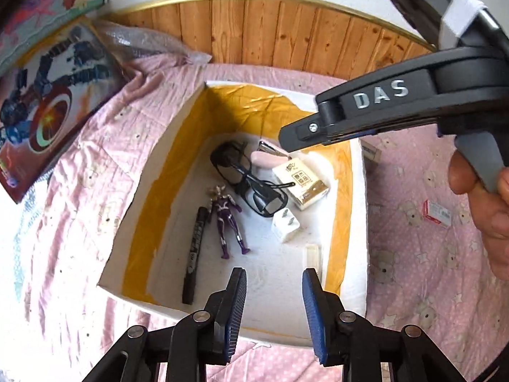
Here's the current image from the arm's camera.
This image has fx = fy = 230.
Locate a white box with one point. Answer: 358,209
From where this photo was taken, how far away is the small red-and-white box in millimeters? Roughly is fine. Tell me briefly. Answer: 357 millimeters from the camera.
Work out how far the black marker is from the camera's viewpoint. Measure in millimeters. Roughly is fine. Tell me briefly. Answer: Close to 273 millimeters.
